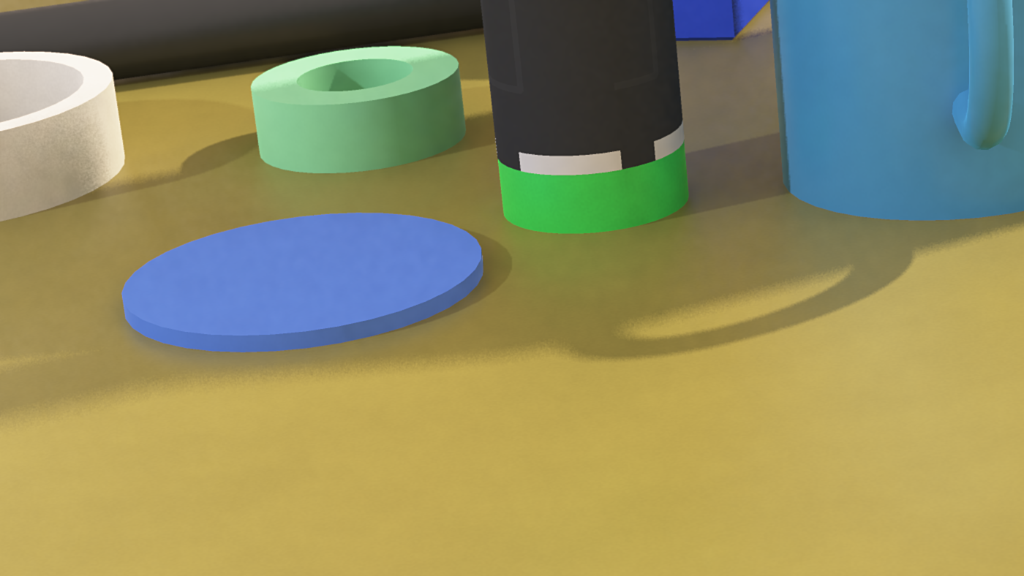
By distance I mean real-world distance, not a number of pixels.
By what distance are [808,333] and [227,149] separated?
0.236m

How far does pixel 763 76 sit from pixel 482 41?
0.107 m

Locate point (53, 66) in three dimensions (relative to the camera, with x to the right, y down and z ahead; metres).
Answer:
(-0.129, -0.063, 0.838)

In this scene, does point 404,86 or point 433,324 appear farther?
point 404,86

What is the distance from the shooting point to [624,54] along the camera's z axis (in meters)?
0.709

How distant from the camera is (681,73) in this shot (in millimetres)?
850

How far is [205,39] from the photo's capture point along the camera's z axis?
89.5cm

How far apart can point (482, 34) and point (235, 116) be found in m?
0.097

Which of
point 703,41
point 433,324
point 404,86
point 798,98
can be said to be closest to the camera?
point 433,324

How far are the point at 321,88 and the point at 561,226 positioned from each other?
12.7 centimetres

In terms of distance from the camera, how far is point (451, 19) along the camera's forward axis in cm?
90.7

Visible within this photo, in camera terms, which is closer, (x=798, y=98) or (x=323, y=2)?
(x=798, y=98)

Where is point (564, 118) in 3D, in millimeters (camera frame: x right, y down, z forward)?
(13, -41, 712)

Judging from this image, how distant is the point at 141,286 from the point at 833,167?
0.168m

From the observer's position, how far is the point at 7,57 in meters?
0.848

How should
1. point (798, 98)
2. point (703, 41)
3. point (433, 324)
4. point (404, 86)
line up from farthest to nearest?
point (703, 41) > point (404, 86) > point (798, 98) > point (433, 324)

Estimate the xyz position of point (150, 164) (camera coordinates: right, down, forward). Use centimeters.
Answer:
(-9.9, -3.4, 81.7)

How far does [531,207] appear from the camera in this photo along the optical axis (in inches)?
28.57

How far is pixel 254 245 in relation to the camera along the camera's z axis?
0.726m

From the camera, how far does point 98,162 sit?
800mm

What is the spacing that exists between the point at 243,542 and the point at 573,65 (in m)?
0.186

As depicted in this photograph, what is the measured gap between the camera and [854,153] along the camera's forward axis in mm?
708
